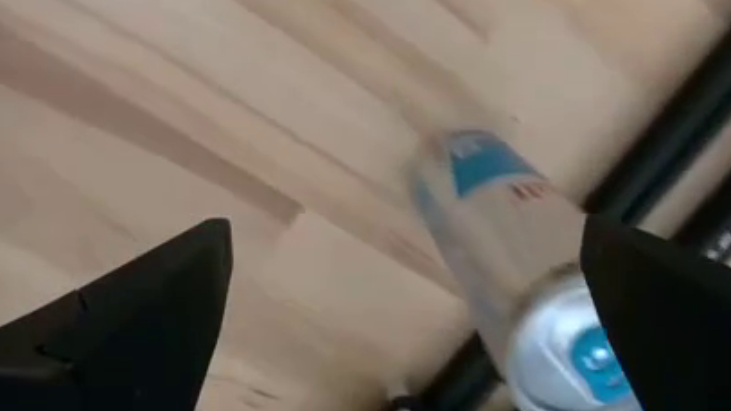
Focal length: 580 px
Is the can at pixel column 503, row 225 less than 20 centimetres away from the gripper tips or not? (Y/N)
Y
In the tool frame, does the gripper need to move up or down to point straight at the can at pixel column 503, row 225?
down
